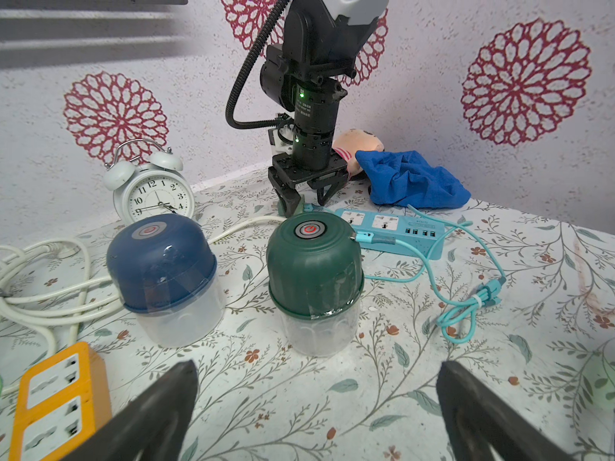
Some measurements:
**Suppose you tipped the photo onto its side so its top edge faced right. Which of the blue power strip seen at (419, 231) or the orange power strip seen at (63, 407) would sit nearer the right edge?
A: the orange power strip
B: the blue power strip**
B

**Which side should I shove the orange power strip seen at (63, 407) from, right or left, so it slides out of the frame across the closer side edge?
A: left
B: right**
B

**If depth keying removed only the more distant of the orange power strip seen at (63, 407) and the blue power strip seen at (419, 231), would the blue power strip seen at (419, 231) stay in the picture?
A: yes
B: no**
B

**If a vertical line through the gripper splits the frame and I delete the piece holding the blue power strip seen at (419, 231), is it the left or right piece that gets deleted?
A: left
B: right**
B

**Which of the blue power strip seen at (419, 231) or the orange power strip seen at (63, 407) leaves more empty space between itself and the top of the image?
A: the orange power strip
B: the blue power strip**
A

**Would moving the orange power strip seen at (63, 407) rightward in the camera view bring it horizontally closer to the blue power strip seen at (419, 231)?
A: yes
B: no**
A

